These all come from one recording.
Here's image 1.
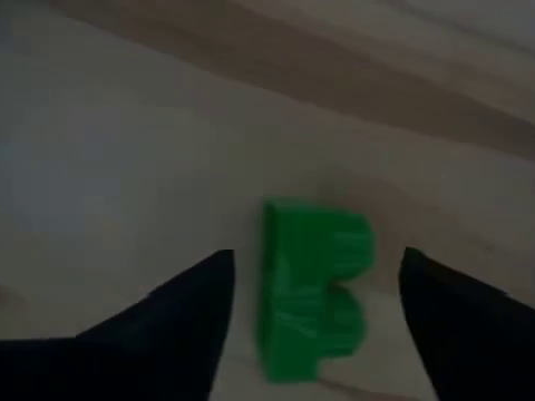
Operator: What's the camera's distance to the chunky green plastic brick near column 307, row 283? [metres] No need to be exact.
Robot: roughly 0.12 metres
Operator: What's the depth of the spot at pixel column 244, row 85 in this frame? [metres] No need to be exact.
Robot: roughly 0.15 metres
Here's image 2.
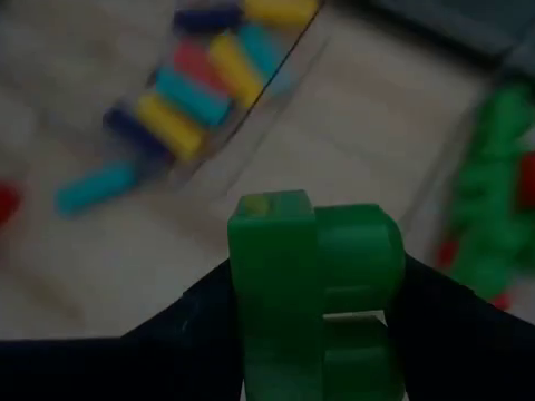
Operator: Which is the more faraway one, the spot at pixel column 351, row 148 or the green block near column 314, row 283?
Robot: the spot at pixel column 351, row 148
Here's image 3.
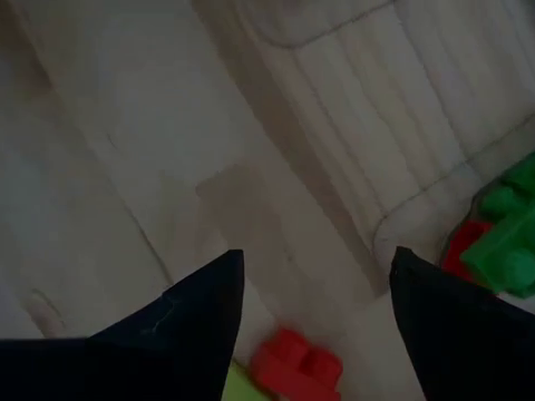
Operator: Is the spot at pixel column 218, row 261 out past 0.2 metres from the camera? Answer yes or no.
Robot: no
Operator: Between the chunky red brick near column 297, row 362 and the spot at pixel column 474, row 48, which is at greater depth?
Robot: the spot at pixel column 474, row 48
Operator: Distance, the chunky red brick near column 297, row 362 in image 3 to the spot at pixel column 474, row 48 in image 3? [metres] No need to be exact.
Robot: roughly 0.29 metres
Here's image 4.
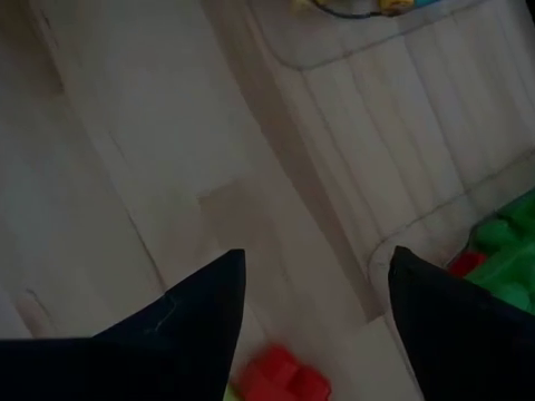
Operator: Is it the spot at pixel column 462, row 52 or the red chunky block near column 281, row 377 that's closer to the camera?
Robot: the red chunky block near column 281, row 377
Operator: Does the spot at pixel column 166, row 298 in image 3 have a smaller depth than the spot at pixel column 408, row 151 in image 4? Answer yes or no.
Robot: yes
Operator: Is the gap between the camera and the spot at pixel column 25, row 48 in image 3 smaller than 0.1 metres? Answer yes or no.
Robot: no
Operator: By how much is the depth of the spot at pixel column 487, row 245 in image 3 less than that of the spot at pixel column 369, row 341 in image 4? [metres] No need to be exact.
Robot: 0.04 metres
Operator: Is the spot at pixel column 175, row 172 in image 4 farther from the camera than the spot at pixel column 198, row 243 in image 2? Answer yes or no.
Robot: no
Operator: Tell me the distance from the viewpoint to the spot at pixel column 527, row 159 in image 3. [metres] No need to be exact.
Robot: roughly 0.29 metres
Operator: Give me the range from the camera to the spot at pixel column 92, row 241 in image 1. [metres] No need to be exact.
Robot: roughly 0.15 metres
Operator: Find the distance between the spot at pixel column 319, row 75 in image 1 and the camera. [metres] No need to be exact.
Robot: roughly 0.15 metres
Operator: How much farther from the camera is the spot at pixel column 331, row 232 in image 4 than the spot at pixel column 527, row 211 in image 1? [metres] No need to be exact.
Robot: 0.13 metres
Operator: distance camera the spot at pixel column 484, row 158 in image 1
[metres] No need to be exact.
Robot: roughly 0.15 metres
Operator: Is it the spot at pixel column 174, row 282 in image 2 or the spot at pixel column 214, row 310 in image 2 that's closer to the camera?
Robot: the spot at pixel column 214, row 310 in image 2
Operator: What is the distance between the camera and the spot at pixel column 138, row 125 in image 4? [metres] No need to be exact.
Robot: roughly 0.26 metres
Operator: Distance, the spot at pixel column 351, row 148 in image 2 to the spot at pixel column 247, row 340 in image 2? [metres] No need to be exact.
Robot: roughly 0.28 metres
